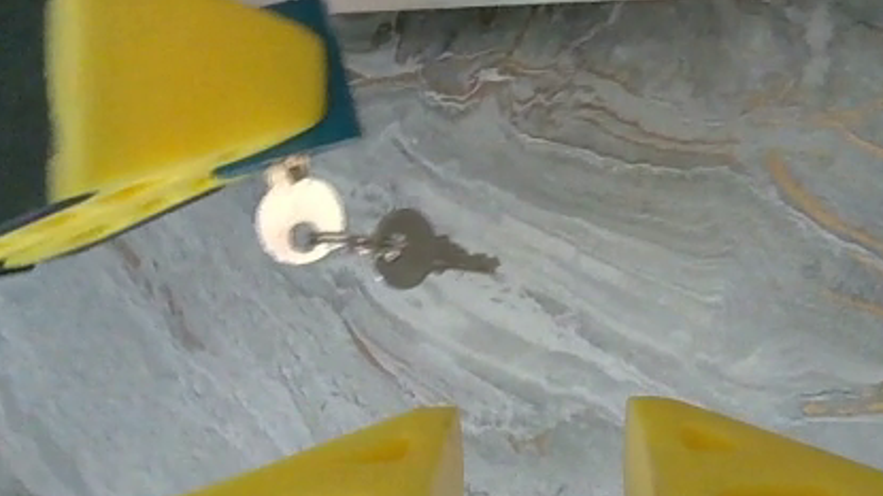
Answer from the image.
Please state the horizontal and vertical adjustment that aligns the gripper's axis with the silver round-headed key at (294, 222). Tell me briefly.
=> Just 40 mm left and 0 mm up.
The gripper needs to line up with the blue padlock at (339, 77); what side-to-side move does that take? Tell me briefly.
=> 33 mm left or so.
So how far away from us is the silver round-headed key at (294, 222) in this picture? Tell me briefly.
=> Roughly 135 mm from the viewpoint.
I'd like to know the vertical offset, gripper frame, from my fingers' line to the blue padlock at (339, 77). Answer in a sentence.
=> You need 22 mm up.
